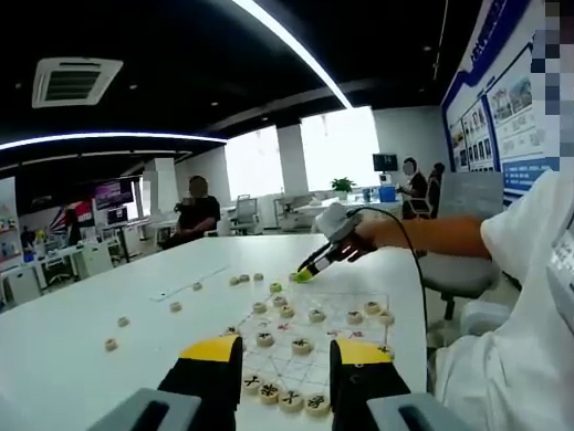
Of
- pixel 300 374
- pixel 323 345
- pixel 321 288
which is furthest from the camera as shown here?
pixel 321 288

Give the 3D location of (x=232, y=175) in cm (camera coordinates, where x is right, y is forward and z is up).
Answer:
(-138.9, 588.9, 105.4)

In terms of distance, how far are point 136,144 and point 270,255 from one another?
5.519 m

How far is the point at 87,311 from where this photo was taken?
42.1 centimetres

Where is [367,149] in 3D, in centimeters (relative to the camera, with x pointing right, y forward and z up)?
(164.3, 445.8, 135.7)

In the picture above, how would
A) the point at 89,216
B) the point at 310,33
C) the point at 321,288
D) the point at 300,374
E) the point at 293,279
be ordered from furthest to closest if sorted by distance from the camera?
1. the point at 89,216
2. the point at 310,33
3. the point at 293,279
4. the point at 321,288
5. the point at 300,374

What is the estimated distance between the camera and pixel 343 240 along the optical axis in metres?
0.509

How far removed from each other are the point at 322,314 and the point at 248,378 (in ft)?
0.582

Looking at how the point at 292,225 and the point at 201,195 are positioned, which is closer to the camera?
the point at 201,195

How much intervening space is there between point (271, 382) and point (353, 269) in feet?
1.363

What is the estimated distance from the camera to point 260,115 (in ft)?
15.052

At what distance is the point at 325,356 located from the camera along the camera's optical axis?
0.268 m

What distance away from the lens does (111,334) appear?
1.076 feet

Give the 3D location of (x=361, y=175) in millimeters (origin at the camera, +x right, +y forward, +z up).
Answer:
(1507, 4567, 834)

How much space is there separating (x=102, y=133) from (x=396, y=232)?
4536 mm

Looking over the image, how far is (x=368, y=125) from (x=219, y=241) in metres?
4.288

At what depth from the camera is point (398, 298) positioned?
1.272ft

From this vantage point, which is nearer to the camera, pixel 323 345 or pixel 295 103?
pixel 323 345

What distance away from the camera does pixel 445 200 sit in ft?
3.890

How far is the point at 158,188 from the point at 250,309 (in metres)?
6.393

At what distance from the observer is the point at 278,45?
2497 mm

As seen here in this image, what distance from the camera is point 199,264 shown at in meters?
0.792

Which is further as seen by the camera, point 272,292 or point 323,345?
point 272,292
